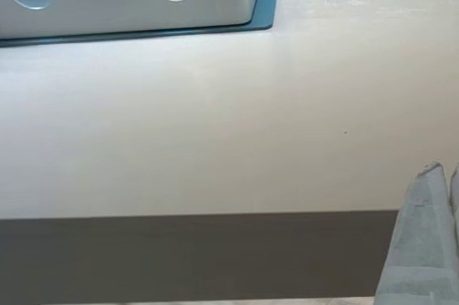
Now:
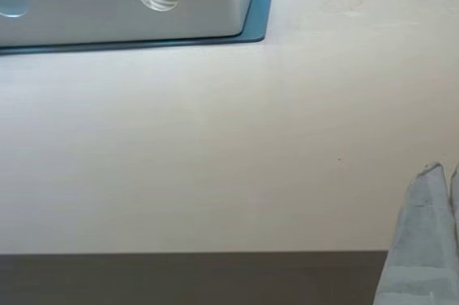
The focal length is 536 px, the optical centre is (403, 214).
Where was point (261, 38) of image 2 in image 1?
[269, 26]
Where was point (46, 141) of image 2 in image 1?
[72, 121]
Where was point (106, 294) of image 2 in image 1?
[131, 257]
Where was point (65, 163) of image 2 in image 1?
[90, 140]
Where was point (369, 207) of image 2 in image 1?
[373, 173]
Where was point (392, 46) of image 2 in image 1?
[393, 31]
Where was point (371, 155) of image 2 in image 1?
[374, 128]
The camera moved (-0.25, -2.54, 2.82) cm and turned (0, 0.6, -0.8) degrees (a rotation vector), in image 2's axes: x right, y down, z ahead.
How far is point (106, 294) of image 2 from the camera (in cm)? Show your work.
Match in image 1: (131, 257)
Lens distortion: small
With the camera's turn undone = (131, 257) rotated by (0, -0.6, 0.8) degrees = (123, 253)
Parallax in y = 253 − 294 = -41 px
Pixels from centre = 253 − 214 = 39 px
Depth = (focal length × move down − pixels from centre × move ahead) ÷ parallax = (536 × (-2.54) − 39 × 2.82) ÷ (-41) = (-1361.44 − 109.98) ÷ (-41) = -1471.42 ÷ (-41) = 35.9 cm
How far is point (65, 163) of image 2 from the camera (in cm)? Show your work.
Match in image 1: (90, 140)
Lens distortion: small
With the camera's turn undone = (90, 140) rotated by (0, -0.6, 0.8) degrees = (84, 135)
Parallax in y = 135 − 163 = -28 px
Pixels from centre = 135 − 214 = -79 px
Depth = (focal length × move down − pixels from centre × move ahead) ÷ parallax = (536 × (-2.54) − (-79) × 2.82) ÷ (-28) = (-1361.44 − (-222.78)) ÷ (-28) = -1138.66 ÷ (-28) = 40.7 cm
